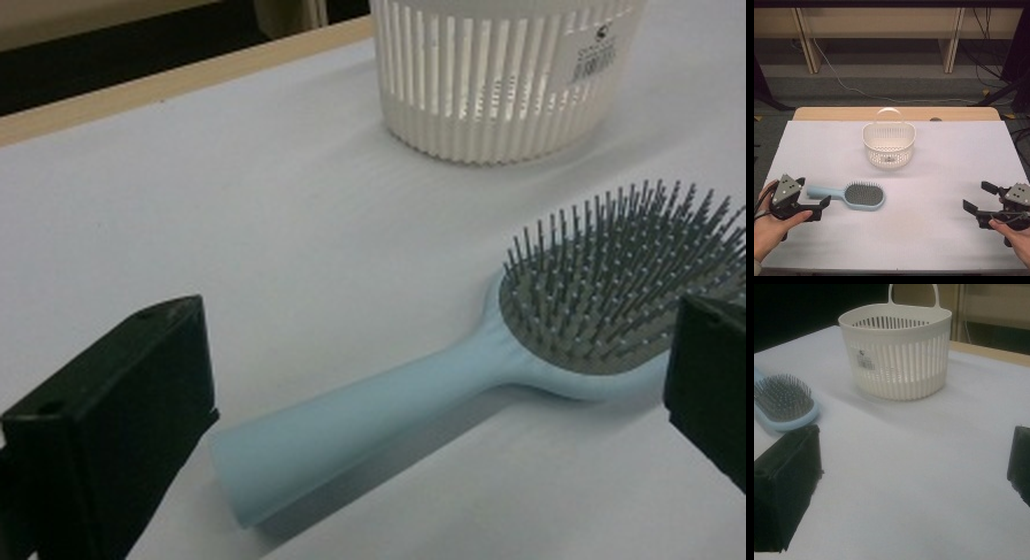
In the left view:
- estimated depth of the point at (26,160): 321 millimeters
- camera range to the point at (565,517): 164 millimeters
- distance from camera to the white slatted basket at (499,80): 238 millimeters
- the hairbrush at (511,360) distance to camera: 187 millimeters
